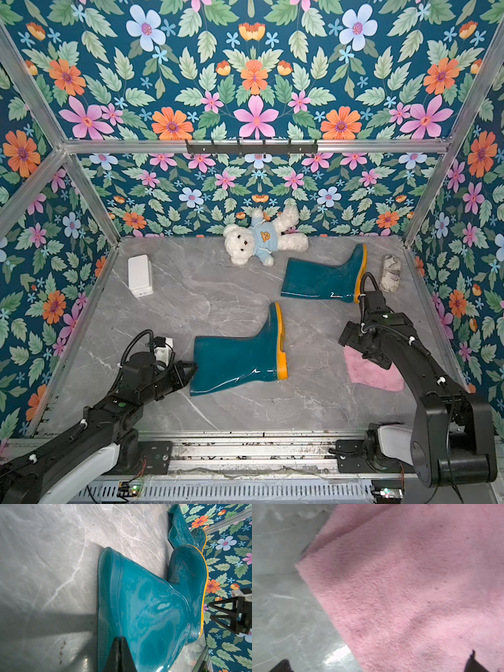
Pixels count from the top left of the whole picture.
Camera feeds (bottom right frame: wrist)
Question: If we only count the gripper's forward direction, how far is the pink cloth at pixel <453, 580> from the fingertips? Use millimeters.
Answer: 46

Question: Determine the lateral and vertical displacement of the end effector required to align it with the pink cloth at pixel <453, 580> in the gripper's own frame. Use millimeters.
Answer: right by 58; up by 28

